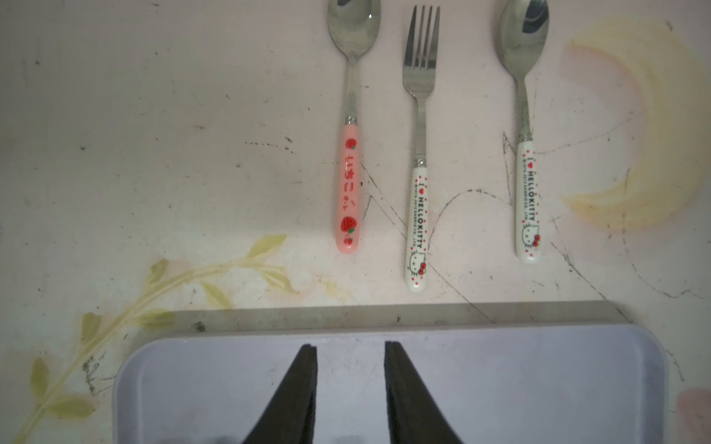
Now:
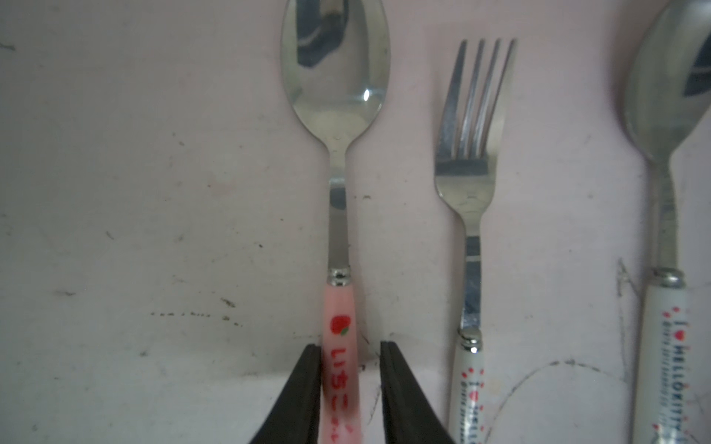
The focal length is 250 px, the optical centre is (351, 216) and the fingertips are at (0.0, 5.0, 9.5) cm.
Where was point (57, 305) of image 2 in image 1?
[194, 134]
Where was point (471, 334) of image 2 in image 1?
[420, 159]
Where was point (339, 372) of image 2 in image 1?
[349, 169]
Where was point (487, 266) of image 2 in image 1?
[430, 130]
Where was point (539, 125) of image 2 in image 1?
[457, 55]
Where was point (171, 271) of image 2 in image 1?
[258, 119]
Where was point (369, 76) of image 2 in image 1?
[371, 9]
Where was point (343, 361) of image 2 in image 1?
[352, 163]
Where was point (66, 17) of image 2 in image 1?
out of view
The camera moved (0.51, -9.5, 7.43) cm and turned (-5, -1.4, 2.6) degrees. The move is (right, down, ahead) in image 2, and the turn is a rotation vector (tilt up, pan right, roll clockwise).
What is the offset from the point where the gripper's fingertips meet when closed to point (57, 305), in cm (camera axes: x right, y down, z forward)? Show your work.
In image 1: (194, 134)
Lens distortion: small
Without the rotation = (194, 134) rotated by (5, 1.4, -2.6) degrees = (194, 118)
Shift in y = 118 − 305 = -187 px
Pixels from centre = 118 − 216 = -98 px
Depth = (focal length × move down − pixels from centre × move ahead) ÷ shift = (250 × (-9.5) − (-98) × 7.43) ÷ (-187) = (-2375 − (-728.14)) ÷ (-187) = -1646.86 ÷ (-187) = 8.8 cm
Right of the camera ≈ -10.4 cm
Down from the camera ≈ 2.9 cm
From the fingertips = (right, down, depth) − fingertips = (-10.4, 2.9, 8.8) − (0.0, 5.0, 9.5) = (-10.4, -2.1, -0.7) cm
Between the fingers? no
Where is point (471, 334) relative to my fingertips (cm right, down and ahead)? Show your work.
In image 1: (420, 159)
Lens distortion: small
Without the rotation = (420, 159) rotated by (5, 1.4, -2.6) degrees = (425, 132)
Shift in y = 132 − 334 = -202 px
Pixels from centre = 132 − 216 = -84 px
Depth = (focal length × move down − pixels from centre × move ahead) ÷ shift = (250 × (-9.5) − (-84) × 7.43) ÷ (-202) = (-2375 − (-624.12)) ÷ (-202) = -1750.88 ÷ (-202) = 8.7 cm
Right of the camera ≈ 4.2 cm
Down from the camera ≈ 3.9 cm
From the fingertips = (right, down, depth) − fingertips = (4.2, 3.9, 8.7) − (0.0, 5.0, 9.5) = (4.2, -1.1, -0.8) cm
Between the fingers? maybe
